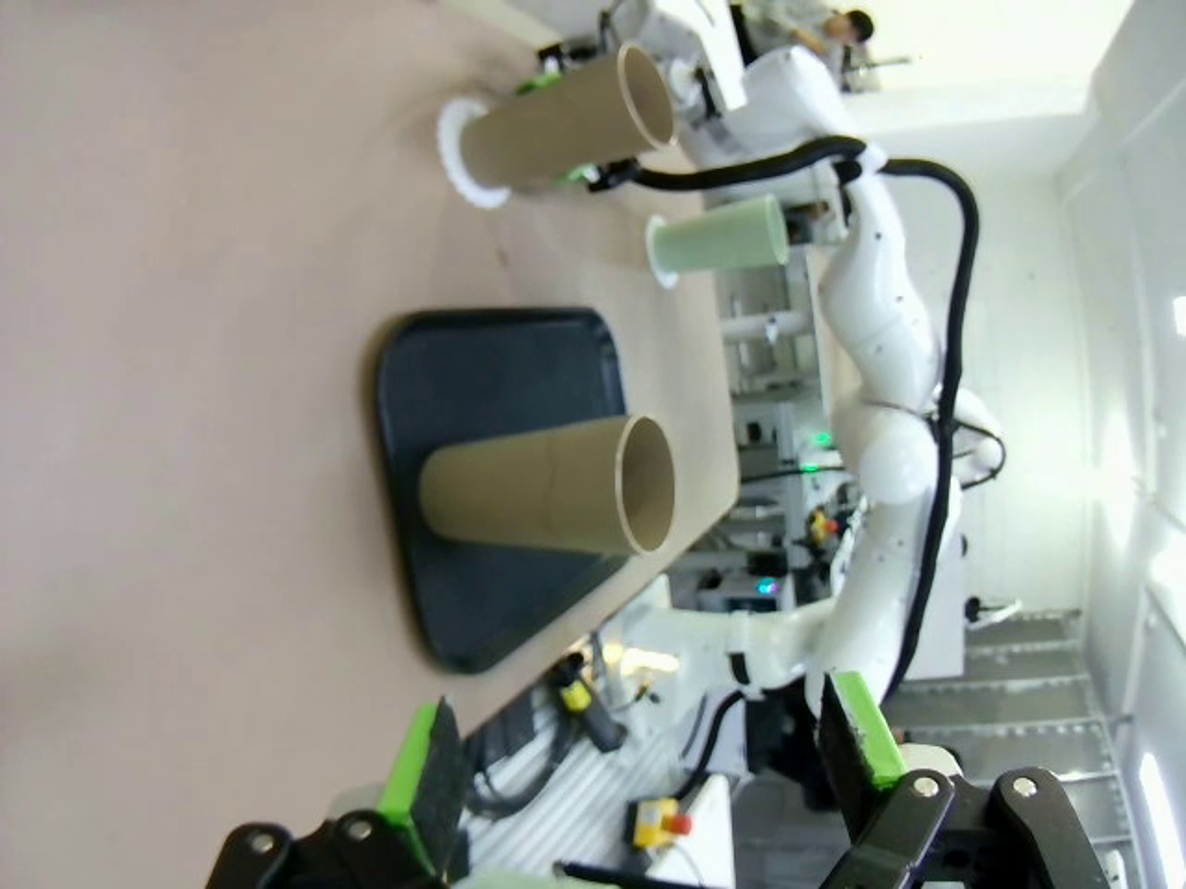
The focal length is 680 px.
(1) If this photo were turned upside down, which would then appear lower in it: the tan cup at (582, 486) or the green cup at (734, 236)?
Solution: The green cup.
(2) If the tan cup at (582, 486) and the green cup at (734, 236) swapped places, would the tan cup at (582, 486) look smaller to the camera afterward?
Solution: Yes.
(3) With one ping from a sonar on the camera, would it pick up the echo off the green cup at (734, 236) before the one off the tan cup at (582, 486)?
Solution: No.
